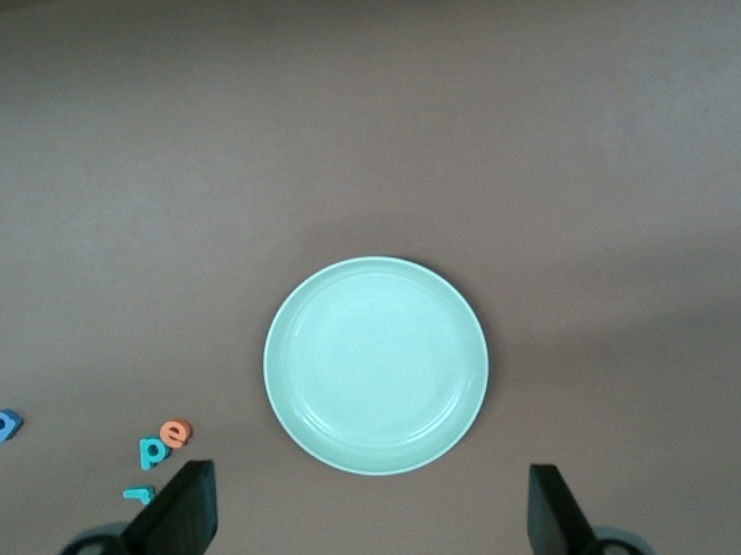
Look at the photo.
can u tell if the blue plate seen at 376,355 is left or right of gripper Left.
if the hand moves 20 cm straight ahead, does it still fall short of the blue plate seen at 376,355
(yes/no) Yes.
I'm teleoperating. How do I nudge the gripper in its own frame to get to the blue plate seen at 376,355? Left: 1.9 cm / down: 4.6 cm / forward: 32.4 cm.
